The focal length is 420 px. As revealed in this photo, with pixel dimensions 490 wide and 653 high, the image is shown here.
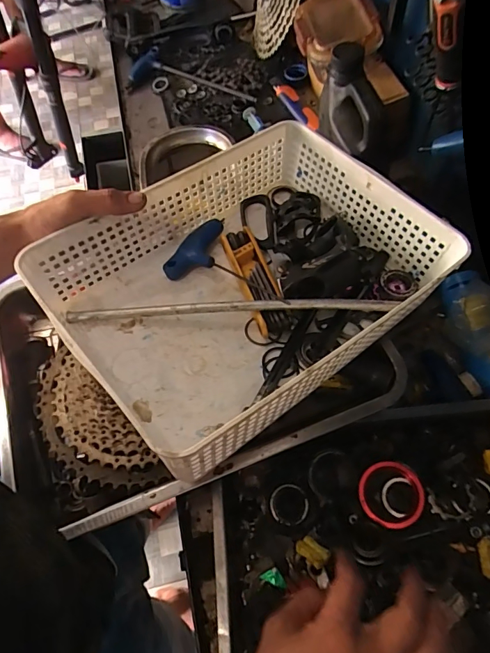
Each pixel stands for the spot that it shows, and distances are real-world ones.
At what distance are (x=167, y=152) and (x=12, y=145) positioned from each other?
151.8cm

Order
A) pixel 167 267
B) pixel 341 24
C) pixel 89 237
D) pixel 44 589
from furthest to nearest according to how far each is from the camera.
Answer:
pixel 341 24
pixel 167 267
pixel 89 237
pixel 44 589

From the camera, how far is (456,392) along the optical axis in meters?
0.471

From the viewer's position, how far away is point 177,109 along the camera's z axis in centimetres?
72.0

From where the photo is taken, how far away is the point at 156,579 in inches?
45.51

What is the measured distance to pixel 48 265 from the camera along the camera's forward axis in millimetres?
386

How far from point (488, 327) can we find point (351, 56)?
1.080ft

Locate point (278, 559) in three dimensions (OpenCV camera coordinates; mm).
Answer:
(33, 230, 413)

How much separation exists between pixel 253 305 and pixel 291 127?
0.211 m

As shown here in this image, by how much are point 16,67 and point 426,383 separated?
1183mm

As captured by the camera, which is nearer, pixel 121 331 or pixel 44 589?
pixel 44 589

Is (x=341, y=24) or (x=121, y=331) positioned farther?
(x=341, y=24)

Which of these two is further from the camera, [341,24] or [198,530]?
[341,24]

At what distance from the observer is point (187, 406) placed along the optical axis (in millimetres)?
367

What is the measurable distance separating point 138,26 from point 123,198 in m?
0.651

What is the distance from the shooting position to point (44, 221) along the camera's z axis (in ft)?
1.222

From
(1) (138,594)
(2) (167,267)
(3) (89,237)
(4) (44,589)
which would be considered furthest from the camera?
(1) (138,594)

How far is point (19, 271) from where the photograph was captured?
353 mm

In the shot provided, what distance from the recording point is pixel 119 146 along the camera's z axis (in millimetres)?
885

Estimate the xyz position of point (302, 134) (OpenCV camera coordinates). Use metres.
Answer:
(0.062, -0.208, 0.454)

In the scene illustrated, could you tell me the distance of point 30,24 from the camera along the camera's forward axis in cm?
97.3

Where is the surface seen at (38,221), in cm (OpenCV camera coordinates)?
(-18.4, -9.3, 37.2)

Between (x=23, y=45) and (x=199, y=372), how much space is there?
104.2 cm
